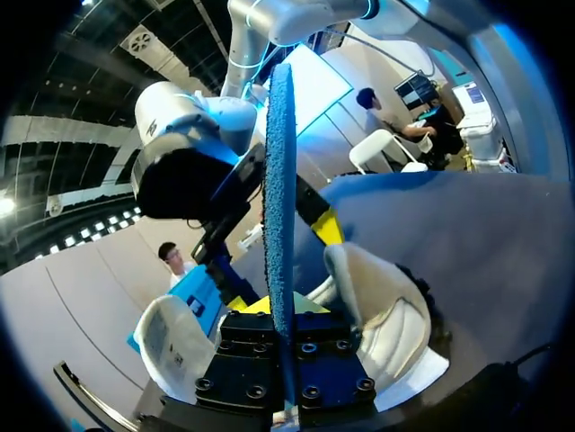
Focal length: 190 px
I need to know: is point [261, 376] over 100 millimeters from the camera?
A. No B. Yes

A.

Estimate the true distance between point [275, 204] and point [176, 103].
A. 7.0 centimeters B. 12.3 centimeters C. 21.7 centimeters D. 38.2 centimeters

C.

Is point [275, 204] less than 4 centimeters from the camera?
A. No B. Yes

A.

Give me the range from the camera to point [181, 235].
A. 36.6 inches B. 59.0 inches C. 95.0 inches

C.

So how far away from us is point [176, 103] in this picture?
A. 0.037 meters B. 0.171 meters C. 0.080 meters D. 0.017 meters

B.

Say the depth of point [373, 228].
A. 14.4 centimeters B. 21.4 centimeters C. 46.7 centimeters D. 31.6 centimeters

D.

